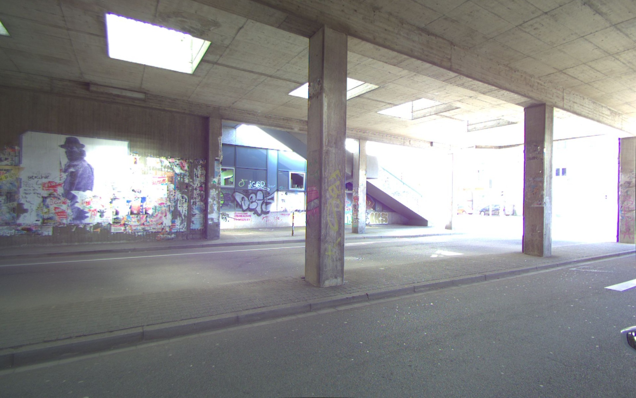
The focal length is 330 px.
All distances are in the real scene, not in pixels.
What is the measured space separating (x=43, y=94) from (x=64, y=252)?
4.67m

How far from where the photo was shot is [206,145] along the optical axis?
40.0 ft

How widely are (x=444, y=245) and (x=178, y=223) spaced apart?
9.47 m

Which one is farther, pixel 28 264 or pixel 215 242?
pixel 215 242

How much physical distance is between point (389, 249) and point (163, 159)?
27.5 ft

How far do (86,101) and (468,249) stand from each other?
12.8m

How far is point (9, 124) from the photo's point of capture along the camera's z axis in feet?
31.1

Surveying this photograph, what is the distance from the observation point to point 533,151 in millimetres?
9080

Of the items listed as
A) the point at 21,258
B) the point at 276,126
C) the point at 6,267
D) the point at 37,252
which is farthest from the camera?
the point at 276,126

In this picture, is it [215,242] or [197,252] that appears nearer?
[197,252]

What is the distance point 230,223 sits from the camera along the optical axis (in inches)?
645

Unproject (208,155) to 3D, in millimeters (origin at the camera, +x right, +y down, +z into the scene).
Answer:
(-4203, -1662, 12198)

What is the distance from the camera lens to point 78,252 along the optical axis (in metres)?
9.03

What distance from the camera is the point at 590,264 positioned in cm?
817

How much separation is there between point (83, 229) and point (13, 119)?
355 cm

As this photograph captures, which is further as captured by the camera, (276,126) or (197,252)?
(276,126)

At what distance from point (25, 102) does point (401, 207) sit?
18.3 m

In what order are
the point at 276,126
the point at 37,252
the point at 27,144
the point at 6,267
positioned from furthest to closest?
the point at 276,126 > the point at 27,144 > the point at 37,252 > the point at 6,267

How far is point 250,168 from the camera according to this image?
1684 centimetres

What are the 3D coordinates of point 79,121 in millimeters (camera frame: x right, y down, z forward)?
(-7633, -2423, 10340)

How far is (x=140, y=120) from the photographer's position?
11.2m

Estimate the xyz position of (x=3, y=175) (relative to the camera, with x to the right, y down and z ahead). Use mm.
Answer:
(-9136, -717, 9406)

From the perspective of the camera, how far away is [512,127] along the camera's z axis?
49.0 ft
